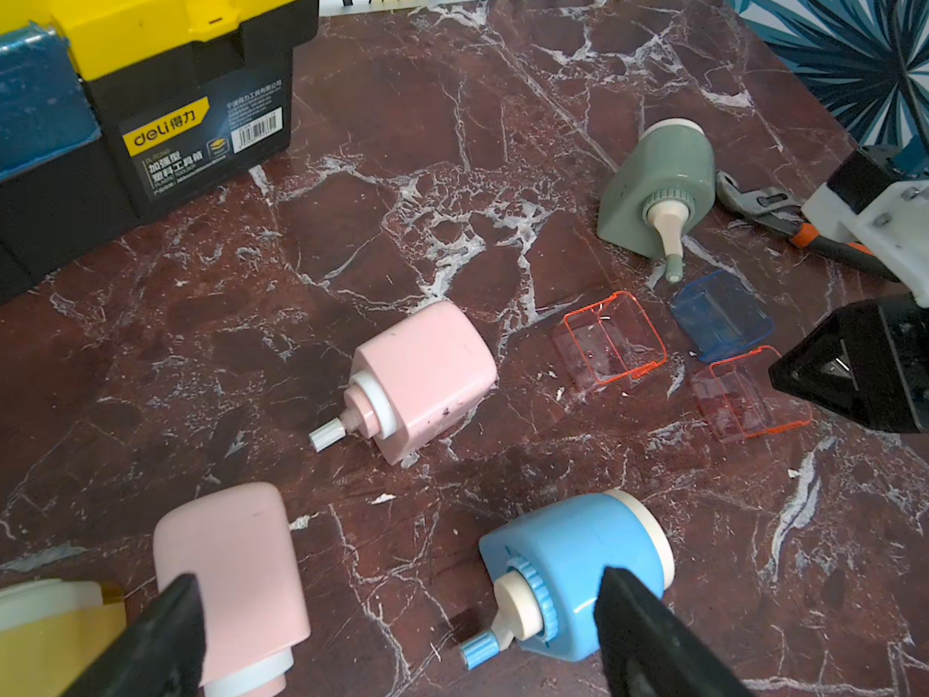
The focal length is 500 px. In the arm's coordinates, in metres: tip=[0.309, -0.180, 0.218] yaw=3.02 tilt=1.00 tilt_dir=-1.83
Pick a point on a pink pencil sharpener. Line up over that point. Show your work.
Pink pencil sharpener: pixel (232, 574)
Spot straight below the gripper: (323, 602)
Offset right in the image ≈ -0.043 m
Offset up in the image ≈ 0.009 m
Image right, in the arm's axes = (cos(yaw), sin(yaw)) = (cos(3.02), sin(3.02)) = (-0.993, 0.121)
Image up, in the arm's axes = (-sin(yaw), cos(yaw)) = (-0.121, -0.993)
Move = offset right × image right + offset up × image up = -0.043 × (-0.993, 0.121) + 0.009 × (-0.121, -0.993) = (0.042, -0.014) m
New position = tip + move = (0.309, -0.180) + (0.042, -0.014) = (0.351, -0.194) m
Length of the move = √(0.042² + (-0.014)²) = 0.044 m
Lined up before the move (within 0.02 m)? 0.044 ≥ 0.02, so no
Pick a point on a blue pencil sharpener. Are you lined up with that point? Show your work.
Blue pencil sharpener: pixel (577, 559)
Spot straight below the gripper: (323, 602)
Offset right in the image ≈ 0.106 m
Offset up in the image ≈ 0.015 m
Image right, in the arm's axes = (cos(yaw), sin(yaw)) = (cos(3.02), sin(3.02)) = (-0.993, 0.121)
Image up, in the arm's axes = (-sin(yaw), cos(yaw)) = (-0.121, -0.993)
Move = offset right × image right + offset up × image up = 0.106 × (-0.993, 0.121) + 0.015 × (-0.121, -0.993) = (-0.107, -0.002) m
New position = tip + move = (0.309, -0.180) + (-0.107, -0.002) = (0.202, -0.182) m
Length of the move = √((-0.107)² + (-0.002)²) = 0.107 m
Lined up (within 0.02 m)? 0.107 ≥ 0.02, so no
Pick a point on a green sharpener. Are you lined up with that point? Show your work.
Green sharpener: pixel (656, 191)
Spot straight below the gripper: (323, 602)
Offset right in the image ≈ 0.218 m
Offset up in the image ≈ 0.245 m
Image right, in the arm's axes = (cos(yaw), sin(yaw)) = (cos(3.02), sin(3.02)) = (-0.993, 0.121)
Image up, in the arm's axes = (-sin(yaw), cos(yaw)) = (-0.121, -0.993)
Move = offset right × image right + offset up × image up = 0.218 × (-0.993, 0.121) + 0.245 × (-0.121, -0.993) = (-0.246, -0.217) m
New position = tip + move = (0.309, -0.180) + (-0.246, -0.217) = (0.063, -0.397) m
Length of the move = √((-0.246)² + (-0.217)²) = 0.328 m
Lined up (within 0.02 m)? 0.328 ≥ 0.02, so no
